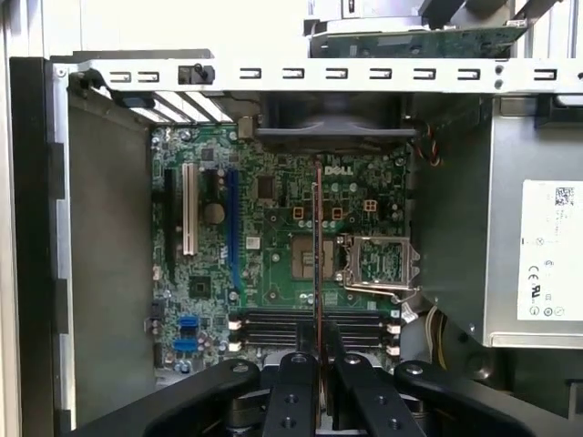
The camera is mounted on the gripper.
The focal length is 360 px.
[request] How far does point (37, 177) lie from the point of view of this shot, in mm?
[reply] 194
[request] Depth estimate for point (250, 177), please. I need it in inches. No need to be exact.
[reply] 14
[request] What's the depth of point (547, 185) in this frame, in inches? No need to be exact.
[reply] 8
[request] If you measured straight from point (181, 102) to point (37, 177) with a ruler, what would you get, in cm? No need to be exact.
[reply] 12
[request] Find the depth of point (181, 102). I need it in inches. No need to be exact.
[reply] 11
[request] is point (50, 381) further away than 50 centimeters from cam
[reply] No
